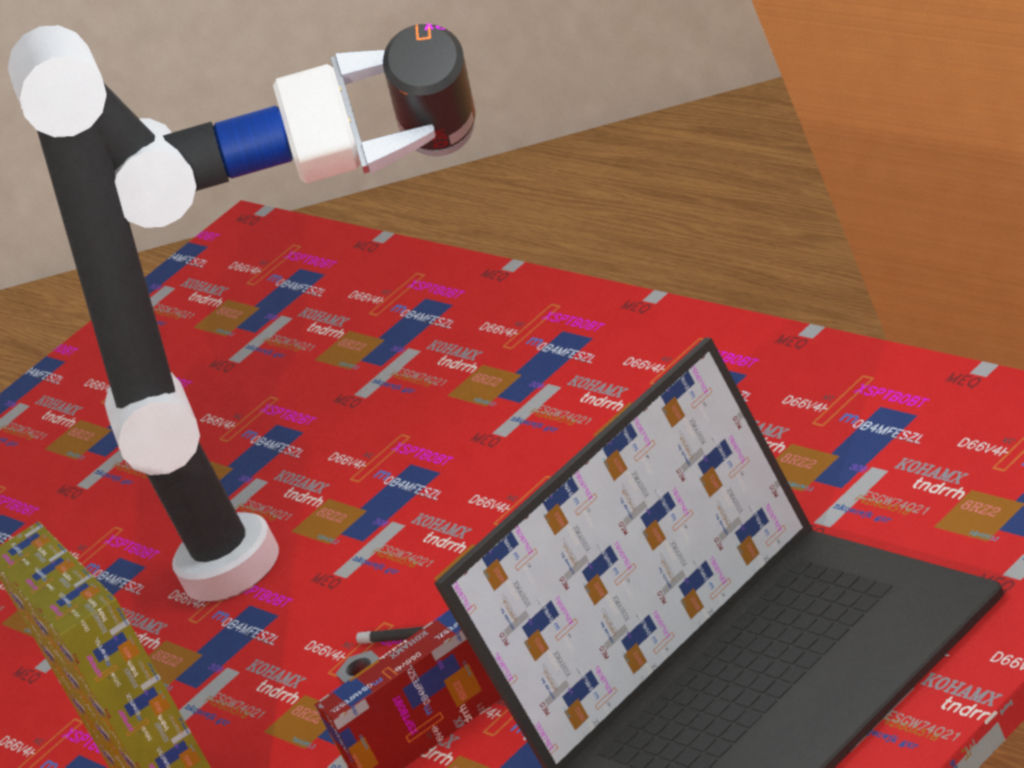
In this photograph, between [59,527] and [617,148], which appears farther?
[617,148]

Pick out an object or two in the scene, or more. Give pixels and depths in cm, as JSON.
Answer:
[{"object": "box", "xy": [408, 698], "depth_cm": 298.9}, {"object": "jar", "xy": [430, 86], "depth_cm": 315.1}]

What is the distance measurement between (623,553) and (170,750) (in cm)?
41.2

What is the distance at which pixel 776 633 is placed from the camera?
293.8cm

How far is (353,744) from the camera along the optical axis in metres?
2.975

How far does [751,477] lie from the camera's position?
300.0 centimetres

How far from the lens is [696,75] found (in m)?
5.911

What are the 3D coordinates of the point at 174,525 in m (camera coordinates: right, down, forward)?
(-0.323, 0.135, 3.343)

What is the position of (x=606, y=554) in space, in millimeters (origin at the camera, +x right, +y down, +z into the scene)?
(79, 142, 2912)

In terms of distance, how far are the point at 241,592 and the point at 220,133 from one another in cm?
45.3

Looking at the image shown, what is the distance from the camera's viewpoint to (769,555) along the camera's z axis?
301.7cm

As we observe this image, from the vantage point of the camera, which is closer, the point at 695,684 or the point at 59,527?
the point at 695,684

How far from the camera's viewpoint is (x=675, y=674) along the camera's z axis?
2.947 m

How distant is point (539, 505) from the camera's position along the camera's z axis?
2.869 meters

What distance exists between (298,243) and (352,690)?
1.017 m

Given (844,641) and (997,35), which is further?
(997,35)

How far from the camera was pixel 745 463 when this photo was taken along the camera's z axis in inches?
117.91

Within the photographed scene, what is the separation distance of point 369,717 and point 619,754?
230 mm
